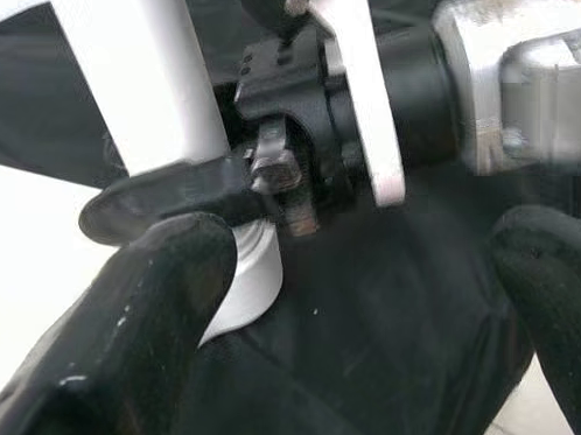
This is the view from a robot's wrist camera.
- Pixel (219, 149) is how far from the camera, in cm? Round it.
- 15 cm
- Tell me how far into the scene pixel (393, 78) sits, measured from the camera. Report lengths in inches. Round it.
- 5 in
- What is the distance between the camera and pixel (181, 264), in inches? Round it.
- 3 in
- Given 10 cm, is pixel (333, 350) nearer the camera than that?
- No
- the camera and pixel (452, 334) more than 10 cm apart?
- Yes
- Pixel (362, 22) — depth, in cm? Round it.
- 12 cm
